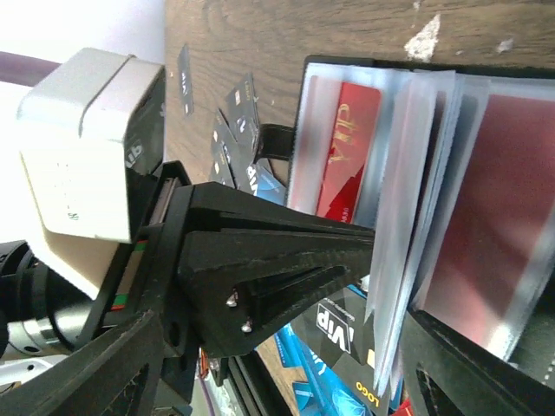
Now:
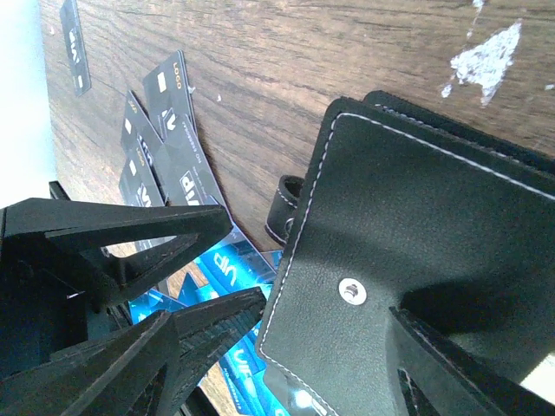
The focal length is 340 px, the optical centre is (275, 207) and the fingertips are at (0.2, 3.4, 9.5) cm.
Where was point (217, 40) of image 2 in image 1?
[271, 60]
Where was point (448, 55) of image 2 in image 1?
[403, 42]
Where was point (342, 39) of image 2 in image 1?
[344, 44]
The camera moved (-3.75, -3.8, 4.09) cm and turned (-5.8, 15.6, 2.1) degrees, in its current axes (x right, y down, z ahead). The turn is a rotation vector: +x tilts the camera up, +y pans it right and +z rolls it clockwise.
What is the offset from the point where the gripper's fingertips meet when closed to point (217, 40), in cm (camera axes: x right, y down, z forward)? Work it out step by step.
Match in image 1: (271, 60)
Lens distortion: small
With the camera's turn undone = (271, 60) rotated by (5.8, -15.6, -2.1) degrees = (166, 11)
Shift in x = 166 - 217 = -51 px
Pixels from centre = 166 - 275 = -109 px
Depth = (focal length * move right - pixels from centre * move ahead) / shift = (340 * (-3.75) - (-109) * 4.09) / (-51) = (-1275 - (-445.81)) / (-51) = -829.19 / (-51) = 16.3 cm
Right of the camera: about -2.9 cm
Down from the camera: about -8.2 cm
Offset = (right, down, depth) - fingertips = (-2.9, -8.2, 16.3) - (0.2, 3.4, 9.5) = (-3.1, -11.6, 6.8) cm
Is that point where the fingertips would close? no
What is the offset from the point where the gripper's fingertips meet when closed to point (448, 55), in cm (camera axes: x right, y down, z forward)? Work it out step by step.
Match in image 1: (403, 42)
Lens distortion: small
With the camera's turn undone = (403, 42) rotated by (5.8, -15.6, -2.1) degrees = (302, 6)
Shift in x = 302 - 448 = -146 px
Pixels from centre = 302 - 275 = 27 px
Depth = (focal length * move right - pixels from centre * move ahead) / shift = (340 * (-3.75) - 27 * 4.09) / (-146) = (-1275 - 110.43) / (-146) = -1385.43 / (-146) = 9.5 cm
Right of the camera = (x - centre x) * depth / focal length = (448 - 275) * 9.5 / 340 = 4.8 cm
Down from the camera = (y - centre y) * depth / focal length = (55 - 207) * 9.5 / 340 = -4.2 cm
Offset = (right, down, depth) - fingertips = (4.8, -4.2, 9.5) - (0.2, 3.4, 9.5) = (4.6, -7.6, 0.0) cm
Is that point where the fingertips would close? no
